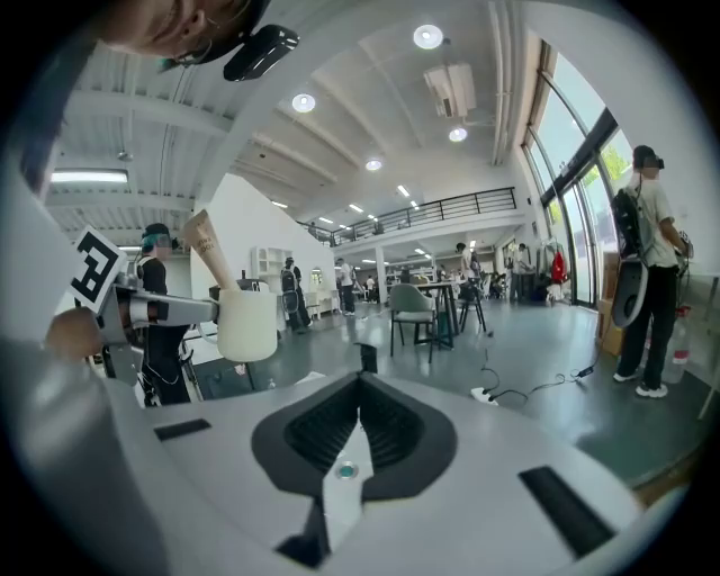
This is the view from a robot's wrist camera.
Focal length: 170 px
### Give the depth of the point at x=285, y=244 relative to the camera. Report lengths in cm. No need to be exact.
In this image, the depth of the point at x=285, y=244 is roughly 400 cm.

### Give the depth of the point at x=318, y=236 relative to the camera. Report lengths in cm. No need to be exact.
In this image, the depth of the point at x=318, y=236 is roughly 764 cm.

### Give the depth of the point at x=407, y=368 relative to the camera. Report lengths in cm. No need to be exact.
In this image, the depth of the point at x=407, y=368 is roughly 148 cm.

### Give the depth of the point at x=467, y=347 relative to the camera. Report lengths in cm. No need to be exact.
In this image, the depth of the point at x=467, y=347 is roughly 171 cm.

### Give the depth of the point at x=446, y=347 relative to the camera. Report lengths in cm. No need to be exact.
In this image, the depth of the point at x=446, y=347 is roughly 182 cm.

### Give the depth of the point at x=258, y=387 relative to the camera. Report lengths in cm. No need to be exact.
In this image, the depth of the point at x=258, y=387 is roughly 100 cm.

